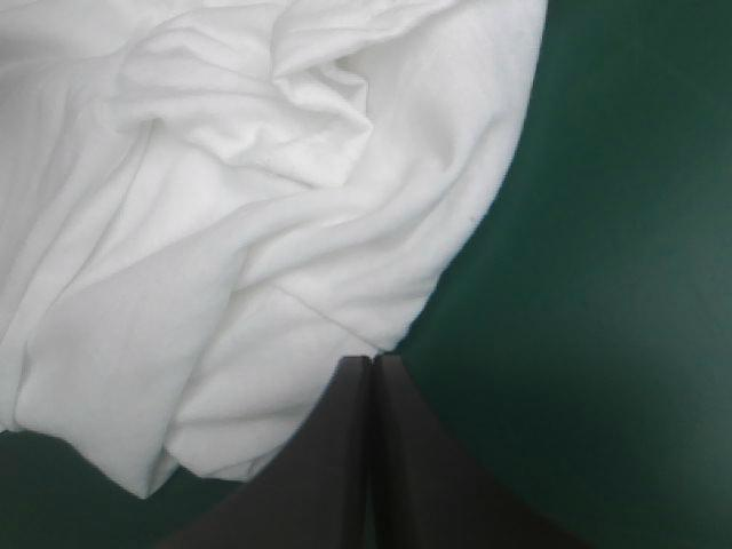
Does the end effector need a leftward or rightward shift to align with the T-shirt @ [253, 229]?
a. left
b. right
a
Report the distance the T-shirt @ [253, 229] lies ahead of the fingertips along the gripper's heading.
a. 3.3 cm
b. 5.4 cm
a
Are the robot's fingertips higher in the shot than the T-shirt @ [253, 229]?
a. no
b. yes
a
